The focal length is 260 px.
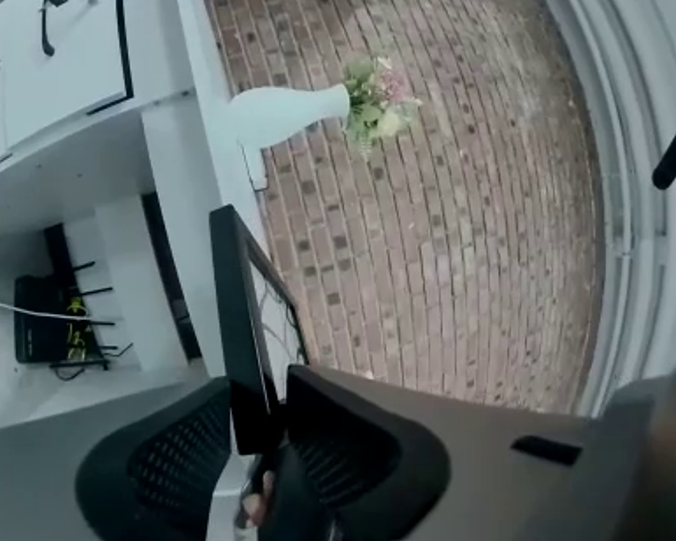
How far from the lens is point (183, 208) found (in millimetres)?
230

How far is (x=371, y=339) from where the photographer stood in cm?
96.2

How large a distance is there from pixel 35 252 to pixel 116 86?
770 mm

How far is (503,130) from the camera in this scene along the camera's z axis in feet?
3.08

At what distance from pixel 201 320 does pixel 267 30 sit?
3.011 ft

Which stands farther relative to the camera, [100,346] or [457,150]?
[457,150]

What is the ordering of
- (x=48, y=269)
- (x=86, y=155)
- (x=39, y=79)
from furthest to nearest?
1. (x=48, y=269)
2. (x=86, y=155)
3. (x=39, y=79)

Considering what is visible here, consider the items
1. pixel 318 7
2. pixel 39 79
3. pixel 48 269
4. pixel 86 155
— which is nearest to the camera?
pixel 39 79

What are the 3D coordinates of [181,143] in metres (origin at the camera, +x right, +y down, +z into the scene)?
(-0.153, -0.129, 0.215)

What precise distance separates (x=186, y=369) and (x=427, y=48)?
1.36 meters

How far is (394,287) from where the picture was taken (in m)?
0.94

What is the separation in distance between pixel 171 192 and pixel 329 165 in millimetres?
633

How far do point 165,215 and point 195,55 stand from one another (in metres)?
0.16

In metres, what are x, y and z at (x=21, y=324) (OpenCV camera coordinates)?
(-0.765, 0.176, 0.369)

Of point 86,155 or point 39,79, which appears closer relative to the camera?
point 39,79

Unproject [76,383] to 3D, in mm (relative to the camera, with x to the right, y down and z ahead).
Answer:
(-748, 384, 531)

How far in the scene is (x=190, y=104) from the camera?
0.21m

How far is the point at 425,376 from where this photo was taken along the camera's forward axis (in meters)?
1.07

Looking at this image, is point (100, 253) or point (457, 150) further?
point (457, 150)

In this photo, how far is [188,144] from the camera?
0.22 metres

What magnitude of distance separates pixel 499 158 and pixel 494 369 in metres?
0.89

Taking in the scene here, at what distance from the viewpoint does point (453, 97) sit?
0.86 metres

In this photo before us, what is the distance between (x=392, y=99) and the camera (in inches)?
15.08
